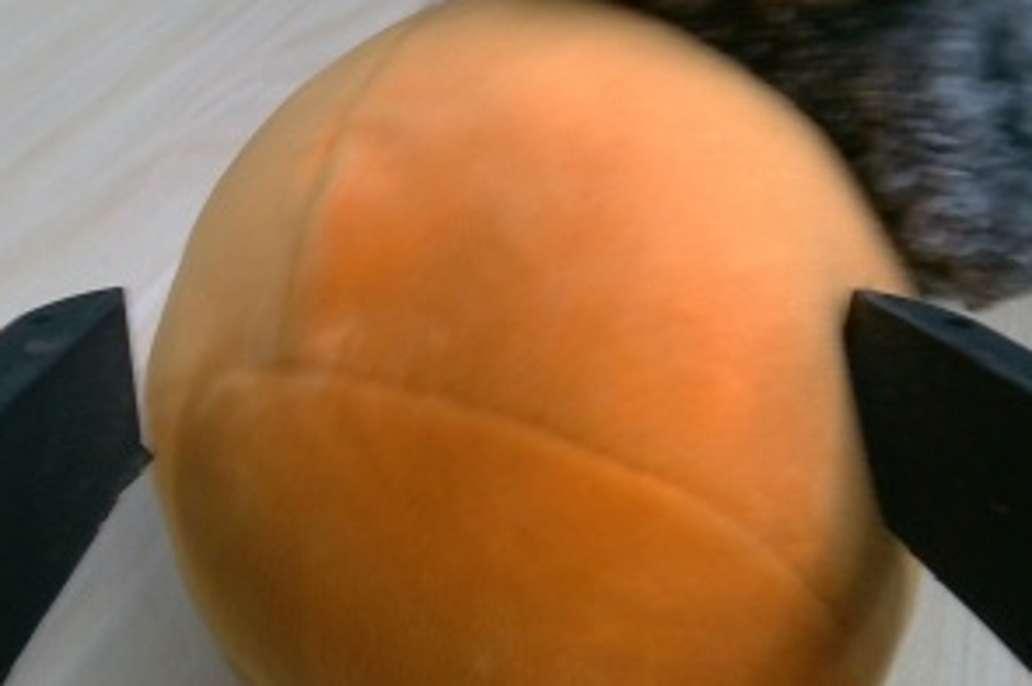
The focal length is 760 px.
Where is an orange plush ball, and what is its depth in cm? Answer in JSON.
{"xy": [512, 470], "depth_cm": 7.4}
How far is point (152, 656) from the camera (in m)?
0.143
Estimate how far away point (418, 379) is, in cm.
7.7
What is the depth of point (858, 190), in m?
0.093
